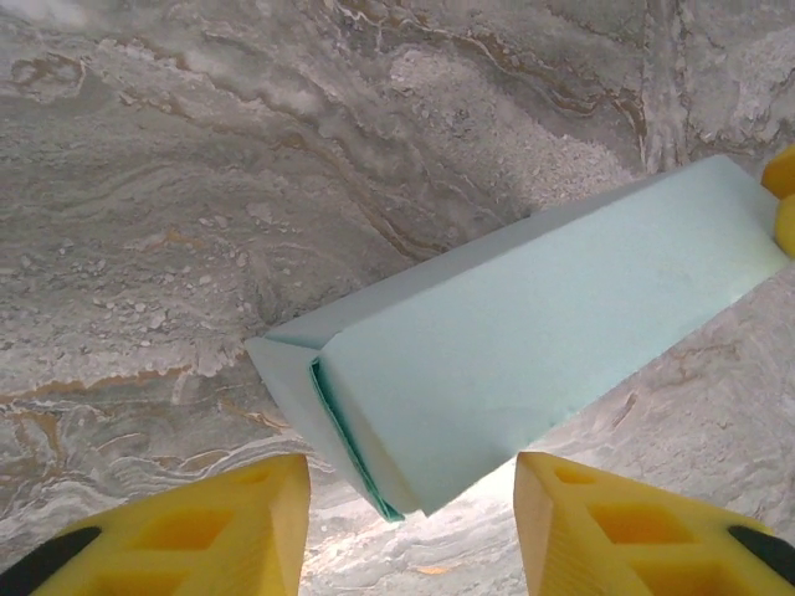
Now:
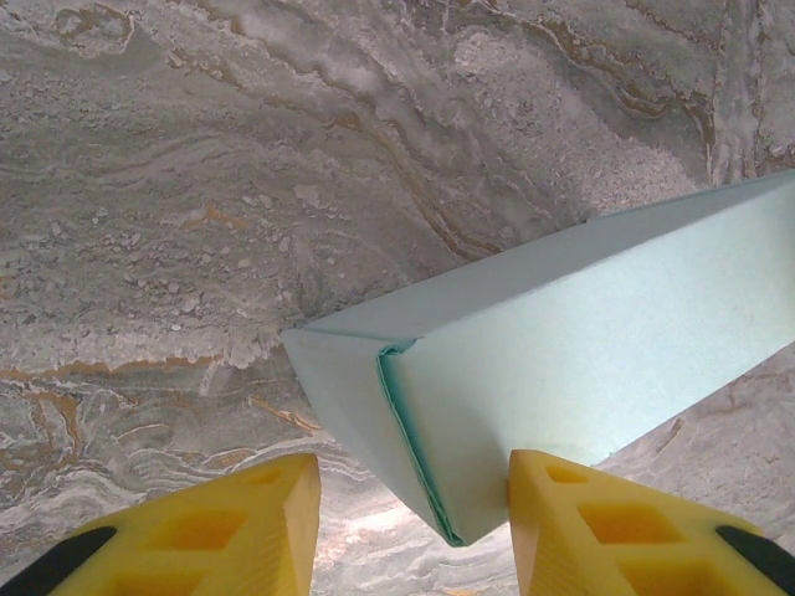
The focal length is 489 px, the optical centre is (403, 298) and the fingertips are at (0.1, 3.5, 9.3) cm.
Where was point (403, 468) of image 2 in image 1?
[343, 455]
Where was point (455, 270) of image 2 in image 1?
[404, 271]
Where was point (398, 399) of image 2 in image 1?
[328, 391]
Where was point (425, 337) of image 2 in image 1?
[340, 333]
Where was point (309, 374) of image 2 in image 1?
[272, 377]
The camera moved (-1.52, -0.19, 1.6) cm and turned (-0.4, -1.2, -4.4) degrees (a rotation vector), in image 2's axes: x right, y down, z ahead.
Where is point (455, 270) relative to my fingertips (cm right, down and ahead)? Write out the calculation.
Same point in image 1: (404, 271)
Lens distortion: small
Corrected for the turn = (404, 271) rotated by (0.4, 1.2, 4.4) degrees = (416, 268)
Disparity in x = 416 - 455 = -39 px
Pixels from centre = 416 - 403 = 13 px
Depth = (focal length * move right - pixels from centre * move ahead) / disparity = (489 * (-1.52) - 13 * 1.6) / (-39) = (-743.28 - 20.8) / (-39) = -764.08 / (-39) = 19.6 cm
Right of the camera = (x - centre x) * depth / focal length = (455 - 403) * 19.6 / 489 = 2.1 cm
Down from the camera = (y - centre y) * depth / focal length = (270 - 298) * 19.6 / 489 = -1.1 cm
Offset = (right, down, depth) - fingertips = (2.1, -1.1, 19.6) - (0.1, 3.5, 9.3) = (2.0, -4.6, 10.3) cm
Between the fingers? no
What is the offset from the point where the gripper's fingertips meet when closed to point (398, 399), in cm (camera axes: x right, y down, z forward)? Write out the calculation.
Same point in image 1: (328, 391)
Lens distortion: small
Corrected for the turn = (328, 391) rotated by (0.4, 1.2, 4.4) degrees = (332, 382)
Disparity in x = 332 - 398 = -66 px
Pixels from centre = 332 - 403 = -71 px
Depth = (focal length * move right - pixels from centre * move ahead) / disparity = (489 * (-1.52) - (-71) * 1.6) / (-66) = (-743.28 - (-113.6)) / (-66) = -629.68 / (-66) = 9.5 cm
Right of the camera = (x - centre x) * depth / focal length = (398 - 403) * 9.5 / 489 = -0.1 cm
Down from the camera = (y - centre y) * depth / focal length = (399 - 298) * 9.5 / 489 = 2.0 cm
Offset = (right, down, depth) - fingertips = (-0.1, 2.0, 9.5) - (0.1, 3.5, 9.3) = (-0.2, -1.5, 0.2) cm
Between the fingers? maybe
